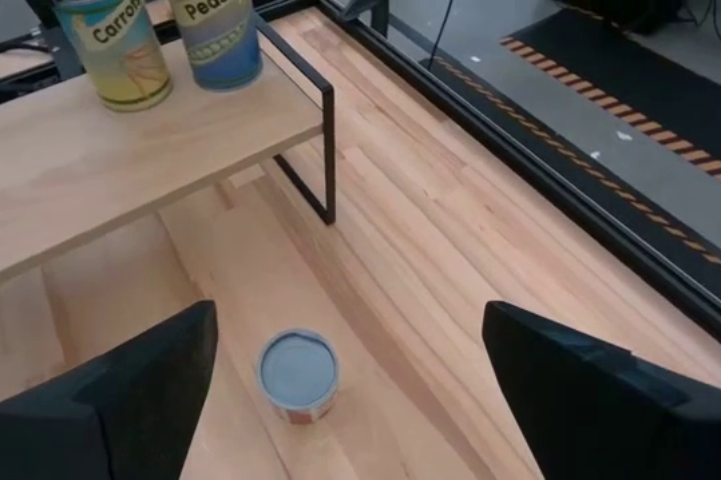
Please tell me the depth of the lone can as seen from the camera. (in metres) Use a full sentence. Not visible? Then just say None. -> The distance between the lens and the lone can is 0.343 m.
